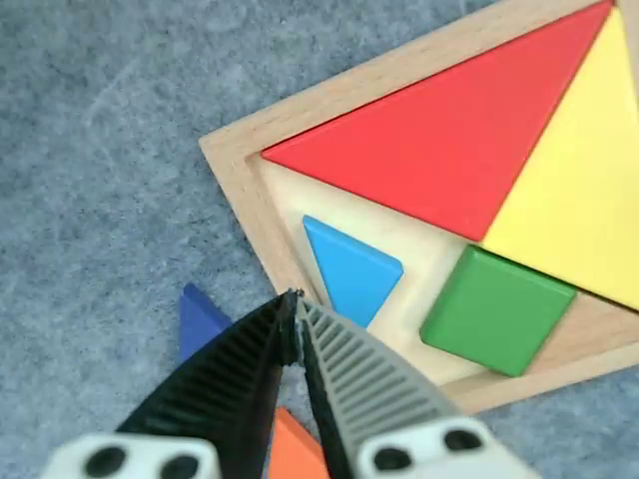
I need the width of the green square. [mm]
36 millimetres
